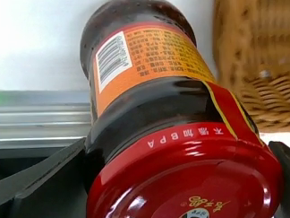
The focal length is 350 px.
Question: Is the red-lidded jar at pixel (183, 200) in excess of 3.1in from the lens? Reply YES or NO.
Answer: YES

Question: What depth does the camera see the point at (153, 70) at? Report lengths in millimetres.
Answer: 135mm

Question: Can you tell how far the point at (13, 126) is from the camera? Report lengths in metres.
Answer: 0.291m

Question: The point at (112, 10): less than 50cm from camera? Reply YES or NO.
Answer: YES

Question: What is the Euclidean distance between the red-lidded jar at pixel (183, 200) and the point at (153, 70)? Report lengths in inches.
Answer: 2.1in

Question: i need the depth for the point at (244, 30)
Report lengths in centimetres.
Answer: 18.8cm

